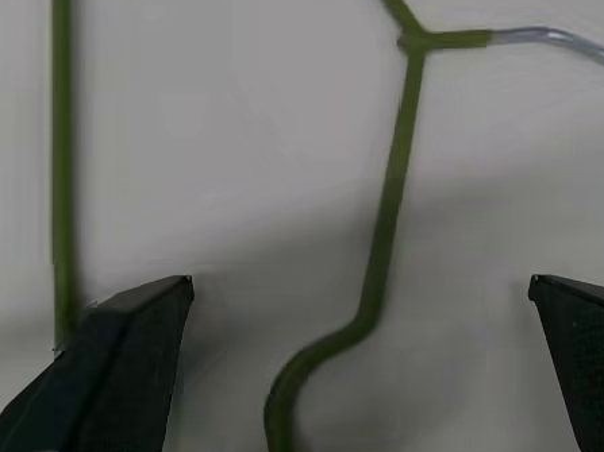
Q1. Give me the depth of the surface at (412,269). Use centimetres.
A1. around 11.1 cm

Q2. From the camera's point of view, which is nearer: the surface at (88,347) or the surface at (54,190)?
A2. the surface at (88,347)

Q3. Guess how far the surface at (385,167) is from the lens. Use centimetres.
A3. around 11.7 cm

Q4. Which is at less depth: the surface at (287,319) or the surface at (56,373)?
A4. the surface at (56,373)

